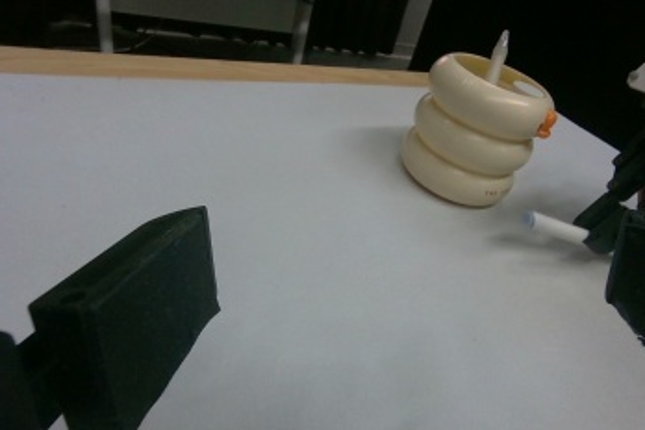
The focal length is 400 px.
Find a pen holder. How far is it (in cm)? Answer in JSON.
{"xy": [480, 119], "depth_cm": 28.6}
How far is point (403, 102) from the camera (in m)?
0.484
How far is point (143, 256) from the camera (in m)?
0.064
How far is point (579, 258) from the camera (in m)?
0.328
